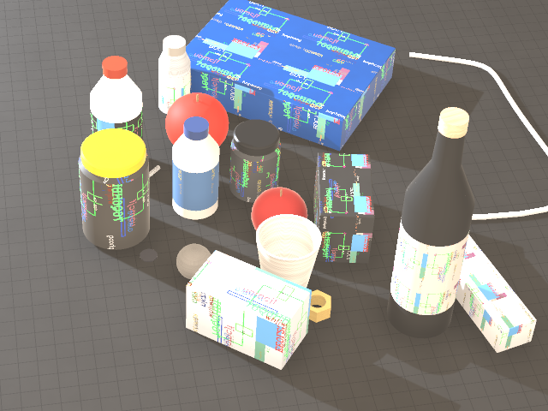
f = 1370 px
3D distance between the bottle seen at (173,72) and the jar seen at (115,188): 0.27m
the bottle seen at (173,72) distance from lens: 1.80m
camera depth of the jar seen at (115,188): 1.58m
